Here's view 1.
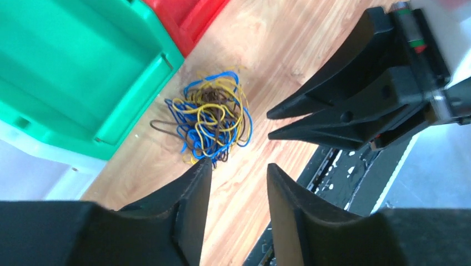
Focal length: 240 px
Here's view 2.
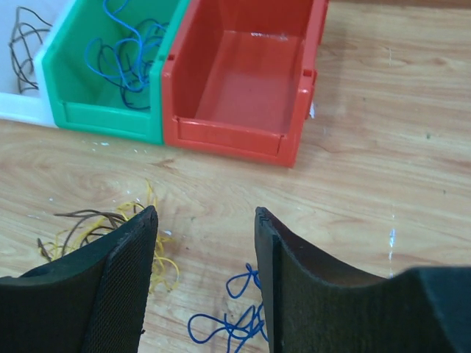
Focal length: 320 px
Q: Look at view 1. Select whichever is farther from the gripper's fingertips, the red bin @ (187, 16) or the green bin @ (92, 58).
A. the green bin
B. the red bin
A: A
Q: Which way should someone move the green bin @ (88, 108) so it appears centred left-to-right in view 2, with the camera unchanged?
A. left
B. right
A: B
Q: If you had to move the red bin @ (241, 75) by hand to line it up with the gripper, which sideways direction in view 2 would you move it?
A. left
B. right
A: A
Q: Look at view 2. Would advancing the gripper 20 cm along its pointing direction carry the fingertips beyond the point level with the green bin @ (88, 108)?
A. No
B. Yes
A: B
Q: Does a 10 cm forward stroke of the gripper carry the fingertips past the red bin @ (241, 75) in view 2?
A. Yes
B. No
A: B
